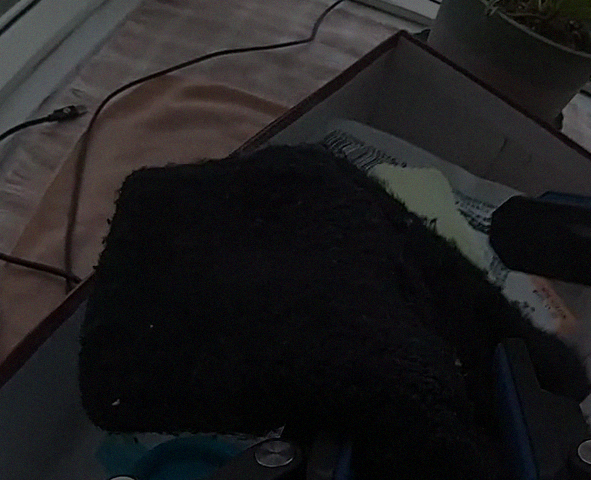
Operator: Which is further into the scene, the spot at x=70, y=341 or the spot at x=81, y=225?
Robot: spot at x=81, y=225
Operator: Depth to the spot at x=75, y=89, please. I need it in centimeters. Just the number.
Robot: 35.0
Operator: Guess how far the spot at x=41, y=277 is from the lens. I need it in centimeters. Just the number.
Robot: 26.7
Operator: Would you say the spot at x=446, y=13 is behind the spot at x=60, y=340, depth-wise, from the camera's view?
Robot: Yes
